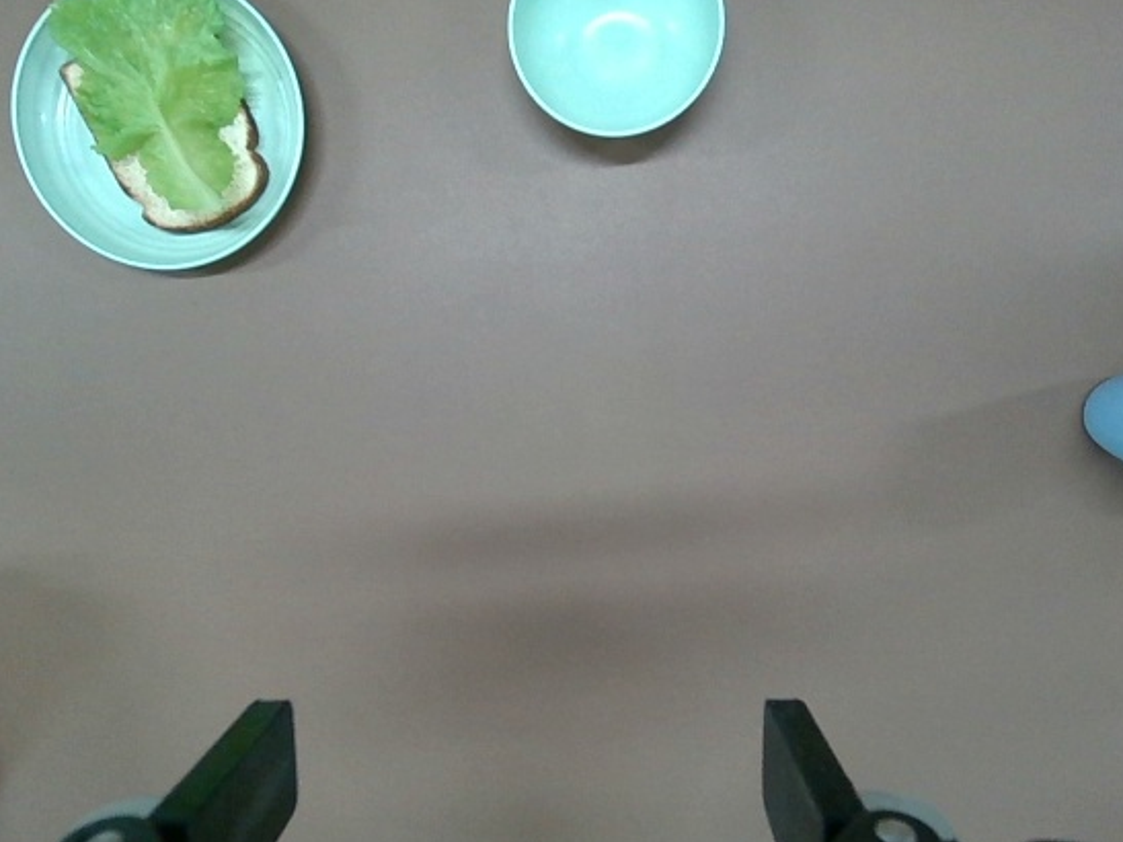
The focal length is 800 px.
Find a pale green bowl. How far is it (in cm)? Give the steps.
Location: (618, 9)
Edges: (510, 26), (723, 26)
Size in pixels = 723 - 510 = 213 px
Physical size ≈ 13.4 cm
Distance from the camera = focal length · physical size / size in pixels = 800 · 13.4 / 213 = 50.3 cm
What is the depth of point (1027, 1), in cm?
53.4
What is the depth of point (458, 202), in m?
0.559
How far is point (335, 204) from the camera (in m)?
0.562
